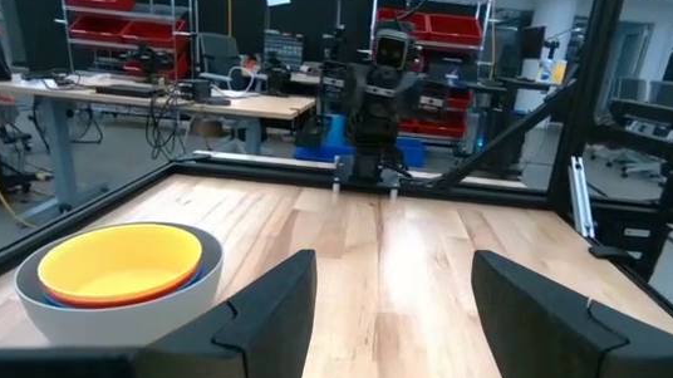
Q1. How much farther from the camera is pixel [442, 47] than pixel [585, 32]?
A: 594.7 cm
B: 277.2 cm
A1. B

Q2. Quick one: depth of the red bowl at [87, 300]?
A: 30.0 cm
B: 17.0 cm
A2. A

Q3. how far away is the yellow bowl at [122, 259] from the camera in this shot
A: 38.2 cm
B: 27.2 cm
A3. A

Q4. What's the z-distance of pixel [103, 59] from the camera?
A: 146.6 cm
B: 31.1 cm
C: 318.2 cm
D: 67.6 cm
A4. C

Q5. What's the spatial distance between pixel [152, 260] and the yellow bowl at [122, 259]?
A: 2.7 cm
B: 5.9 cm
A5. A

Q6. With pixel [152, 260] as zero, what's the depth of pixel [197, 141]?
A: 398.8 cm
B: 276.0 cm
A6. B

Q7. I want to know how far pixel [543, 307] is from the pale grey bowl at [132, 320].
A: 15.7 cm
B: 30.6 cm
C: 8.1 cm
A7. B

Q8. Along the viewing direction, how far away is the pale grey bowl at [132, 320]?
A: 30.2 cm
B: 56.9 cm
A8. A

